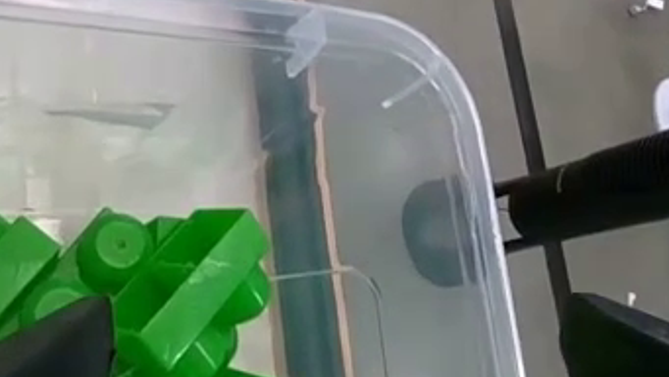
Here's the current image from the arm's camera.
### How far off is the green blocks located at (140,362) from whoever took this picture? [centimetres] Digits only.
19.2

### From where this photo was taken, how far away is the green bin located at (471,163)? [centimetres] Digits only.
18.8

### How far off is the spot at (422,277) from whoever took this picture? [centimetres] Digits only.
20.3

